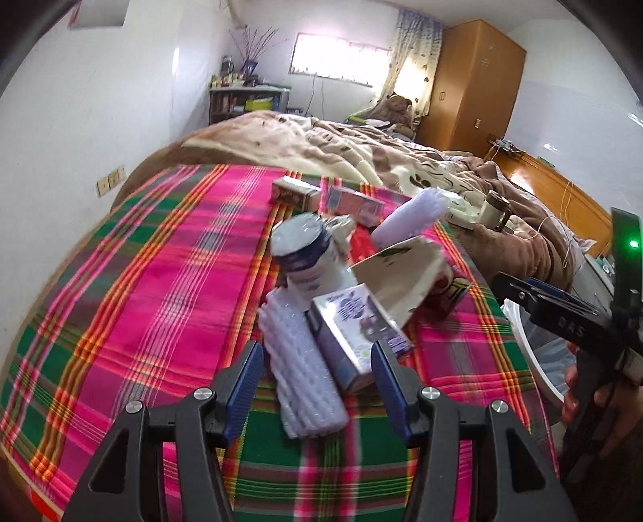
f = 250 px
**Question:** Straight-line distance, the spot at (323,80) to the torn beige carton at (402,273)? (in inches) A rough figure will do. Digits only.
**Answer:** 107

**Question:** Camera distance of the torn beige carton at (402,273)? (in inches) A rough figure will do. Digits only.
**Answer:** 8

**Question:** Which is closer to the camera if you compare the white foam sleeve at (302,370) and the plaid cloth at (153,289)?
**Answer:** white foam sleeve

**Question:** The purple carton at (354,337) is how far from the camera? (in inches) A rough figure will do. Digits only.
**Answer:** 6

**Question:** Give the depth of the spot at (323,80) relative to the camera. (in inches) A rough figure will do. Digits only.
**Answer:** 77

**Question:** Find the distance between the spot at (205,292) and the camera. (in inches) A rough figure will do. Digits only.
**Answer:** 8

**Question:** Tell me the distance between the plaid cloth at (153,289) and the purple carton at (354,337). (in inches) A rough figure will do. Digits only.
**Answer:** 7

